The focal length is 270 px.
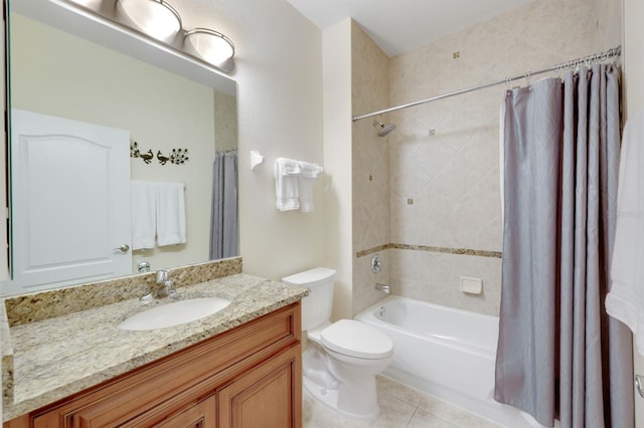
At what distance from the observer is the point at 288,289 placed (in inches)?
48.8

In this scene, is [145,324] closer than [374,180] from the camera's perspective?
Yes

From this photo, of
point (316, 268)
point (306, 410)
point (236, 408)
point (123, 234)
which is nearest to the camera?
point (236, 408)

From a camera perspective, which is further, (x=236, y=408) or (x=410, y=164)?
(x=410, y=164)

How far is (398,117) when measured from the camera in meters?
2.47

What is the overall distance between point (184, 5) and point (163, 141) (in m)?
0.68

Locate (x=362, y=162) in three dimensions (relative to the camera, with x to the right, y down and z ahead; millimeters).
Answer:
(326, -414, 2164)

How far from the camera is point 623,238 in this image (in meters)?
0.79

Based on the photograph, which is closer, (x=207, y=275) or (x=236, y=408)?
(x=236, y=408)

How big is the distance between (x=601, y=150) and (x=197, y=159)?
1954 mm

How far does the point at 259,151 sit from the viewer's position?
1.65 m

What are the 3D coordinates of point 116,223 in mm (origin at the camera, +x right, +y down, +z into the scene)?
(-852, 40, 1121)

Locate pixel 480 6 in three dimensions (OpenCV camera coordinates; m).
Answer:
(1.12, -1.46, 1.91)

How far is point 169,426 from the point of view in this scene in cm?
79

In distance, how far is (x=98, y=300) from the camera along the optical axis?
3.43ft

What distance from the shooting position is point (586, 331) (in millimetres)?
1258

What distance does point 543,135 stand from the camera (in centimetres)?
142

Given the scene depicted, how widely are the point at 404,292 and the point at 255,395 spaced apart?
1.75 m

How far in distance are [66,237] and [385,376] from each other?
1999 millimetres

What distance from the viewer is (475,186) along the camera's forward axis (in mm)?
2119

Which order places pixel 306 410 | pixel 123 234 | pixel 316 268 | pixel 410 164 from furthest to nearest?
1. pixel 410 164
2. pixel 316 268
3. pixel 306 410
4. pixel 123 234

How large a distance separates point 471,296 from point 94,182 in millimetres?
2482

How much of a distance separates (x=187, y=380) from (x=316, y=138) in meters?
1.71
